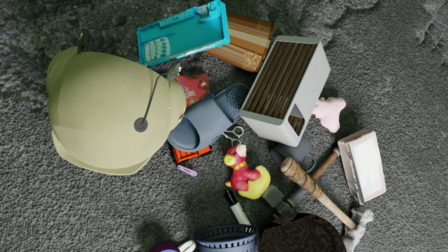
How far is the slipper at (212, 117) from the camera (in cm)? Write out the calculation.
Opposite edges: (175, 148), (244, 84)
Physical span across the line of sight ≈ 21.5 cm
Apparent span = √((244 − 175)² + (148 − 84)²) = 94 px
Focal length ≈ 320 px
Distance from the camera = focal length × physical span ÷ apparent span = 320 × 21.5 ÷ 94 = 73.2 cm
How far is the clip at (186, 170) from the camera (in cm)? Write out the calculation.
Opposite edges: (176, 165), (197, 175)
Physical span across the line of sight ≈ 5.3 cm
Apparent span = √((197 − 176)² + (175 − 165)²) = 23 px
Distance from the camera = focal length × physical span ÷ apparent span = 320 × 5.3 ÷ 23 = 73.7 cm
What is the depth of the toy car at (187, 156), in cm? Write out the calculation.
Opposite edges: (171, 153), (211, 152)
Physical span across the line of sight ≈ 9.5 cm
Apparent span = √((211 − 171)² + (153 − 152)²) = 40 px
Distance from the camera = focal length × physical span ÷ apparent span = 320 × 9.5 ÷ 40 = 76.0 cm
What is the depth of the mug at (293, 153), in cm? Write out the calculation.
Opposite edges: (271, 156), (314, 156)
Physical span across the line of sight ≈ 10.7 cm
Apparent span = 314 − 271 = 43 px
Distance from the camera = focal length × physical span ÷ apparent span = 320 × 10.7 ÷ 43 = 79.6 cm
